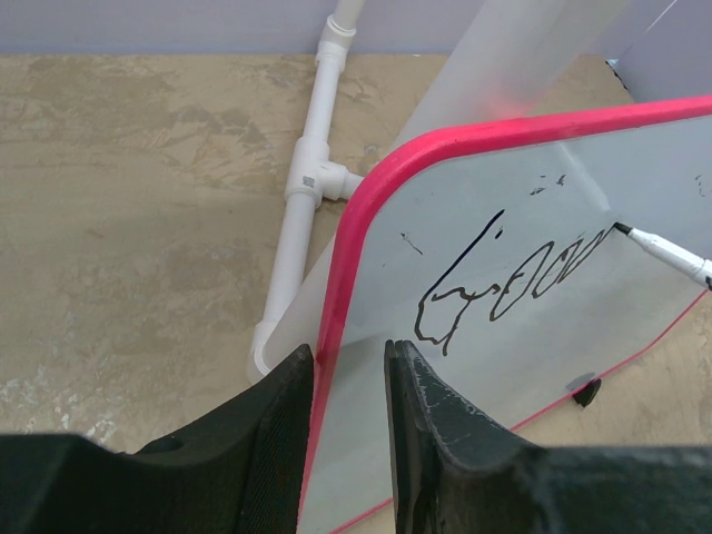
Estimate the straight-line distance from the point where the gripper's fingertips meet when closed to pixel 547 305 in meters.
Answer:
0.108

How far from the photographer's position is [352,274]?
121mm

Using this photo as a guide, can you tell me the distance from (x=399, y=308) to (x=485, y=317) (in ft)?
0.181

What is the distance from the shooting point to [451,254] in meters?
0.138

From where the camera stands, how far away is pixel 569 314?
9.44 inches

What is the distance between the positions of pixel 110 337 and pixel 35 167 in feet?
0.511

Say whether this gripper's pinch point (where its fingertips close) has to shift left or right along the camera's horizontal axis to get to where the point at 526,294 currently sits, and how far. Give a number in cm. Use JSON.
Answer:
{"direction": "right", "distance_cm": 6.9}

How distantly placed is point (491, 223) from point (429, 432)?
76mm

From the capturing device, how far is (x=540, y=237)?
0.524ft

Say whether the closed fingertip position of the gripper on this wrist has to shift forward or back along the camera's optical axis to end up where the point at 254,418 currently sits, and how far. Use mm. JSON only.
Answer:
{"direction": "back", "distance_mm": 62}

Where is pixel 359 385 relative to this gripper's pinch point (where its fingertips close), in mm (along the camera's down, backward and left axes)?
(16, -20, -1)

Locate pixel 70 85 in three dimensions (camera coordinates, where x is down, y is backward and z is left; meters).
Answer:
(-0.160, -0.434, 0.251)

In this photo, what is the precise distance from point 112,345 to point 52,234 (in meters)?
0.100

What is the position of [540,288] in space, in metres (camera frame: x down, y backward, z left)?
(0.009, -0.193, -0.076)

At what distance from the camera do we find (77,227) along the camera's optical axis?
375 millimetres

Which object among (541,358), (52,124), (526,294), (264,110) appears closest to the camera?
(526,294)

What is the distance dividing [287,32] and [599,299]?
1.432ft

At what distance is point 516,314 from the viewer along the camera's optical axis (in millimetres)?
200

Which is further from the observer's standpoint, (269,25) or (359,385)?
(269,25)

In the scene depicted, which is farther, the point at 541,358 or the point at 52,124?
the point at 52,124

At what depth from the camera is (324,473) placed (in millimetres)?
220

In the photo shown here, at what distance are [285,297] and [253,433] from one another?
309 millimetres

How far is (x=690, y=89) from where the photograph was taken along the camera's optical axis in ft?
2.466

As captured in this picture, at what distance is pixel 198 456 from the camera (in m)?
0.064

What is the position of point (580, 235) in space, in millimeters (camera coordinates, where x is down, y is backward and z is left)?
(-12, -175, -85)

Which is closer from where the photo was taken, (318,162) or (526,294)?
(526,294)

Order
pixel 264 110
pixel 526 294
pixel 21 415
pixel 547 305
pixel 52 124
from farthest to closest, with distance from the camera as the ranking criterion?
pixel 264 110 → pixel 52 124 → pixel 21 415 → pixel 547 305 → pixel 526 294
